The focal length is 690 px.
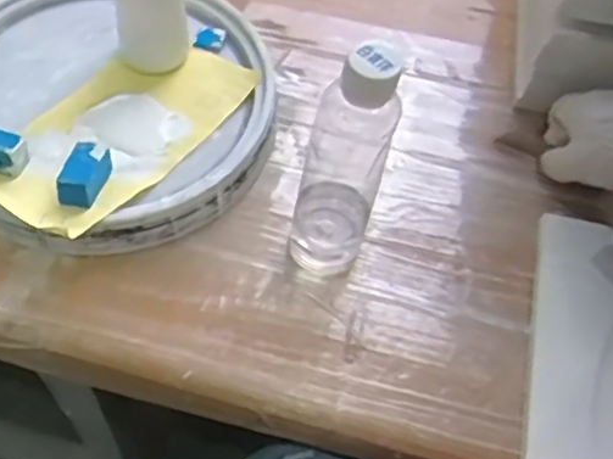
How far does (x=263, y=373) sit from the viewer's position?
1.597ft

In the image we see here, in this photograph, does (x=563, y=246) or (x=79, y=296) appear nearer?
(x=79, y=296)

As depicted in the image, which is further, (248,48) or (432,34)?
(432,34)

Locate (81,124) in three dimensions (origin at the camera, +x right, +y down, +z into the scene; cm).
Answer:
(-18.9, -8.8, 57.0)

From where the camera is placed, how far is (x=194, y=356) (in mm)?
484

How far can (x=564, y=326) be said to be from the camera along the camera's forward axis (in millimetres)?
528

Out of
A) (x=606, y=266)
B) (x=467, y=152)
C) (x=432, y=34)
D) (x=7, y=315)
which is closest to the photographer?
(x=7, y=315)

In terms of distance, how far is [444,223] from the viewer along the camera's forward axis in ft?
1.911

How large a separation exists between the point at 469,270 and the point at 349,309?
0.101m

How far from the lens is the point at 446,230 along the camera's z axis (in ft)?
1.899

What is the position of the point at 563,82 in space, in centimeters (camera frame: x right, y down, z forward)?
(21.0, -12.0, 62.1)

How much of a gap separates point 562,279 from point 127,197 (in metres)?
0.334

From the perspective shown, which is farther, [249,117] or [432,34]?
[432,34]

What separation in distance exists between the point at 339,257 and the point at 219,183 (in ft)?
0.358

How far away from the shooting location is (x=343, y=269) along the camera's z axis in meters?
0.540

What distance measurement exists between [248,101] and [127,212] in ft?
0.503

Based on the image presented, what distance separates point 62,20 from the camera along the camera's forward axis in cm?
62.1

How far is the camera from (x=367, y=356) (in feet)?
1.655

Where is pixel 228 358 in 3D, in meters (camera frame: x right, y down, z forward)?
(-0.056, 0.093, 0.487)

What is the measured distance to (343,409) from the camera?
18.89 inches

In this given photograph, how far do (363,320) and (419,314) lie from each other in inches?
1.70

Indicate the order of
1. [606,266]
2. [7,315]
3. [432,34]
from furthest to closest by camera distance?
1. [432,34]
2. [606,266]
3. [7,315]

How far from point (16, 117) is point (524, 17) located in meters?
0.474
